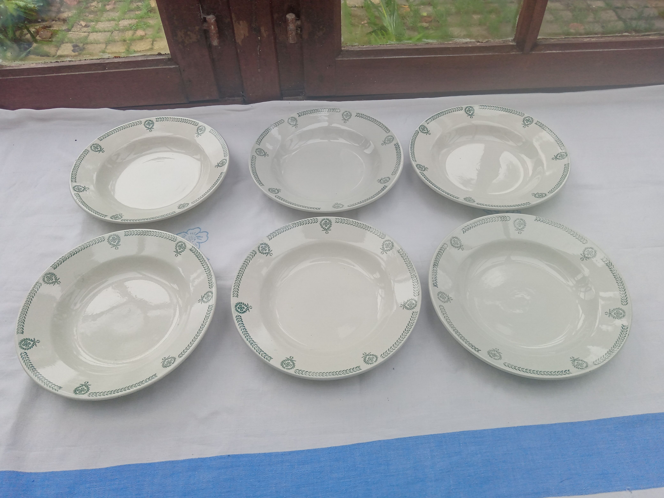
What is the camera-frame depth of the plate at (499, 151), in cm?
81.6
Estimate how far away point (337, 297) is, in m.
0.647
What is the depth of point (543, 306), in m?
0.641
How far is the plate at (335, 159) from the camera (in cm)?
82.2
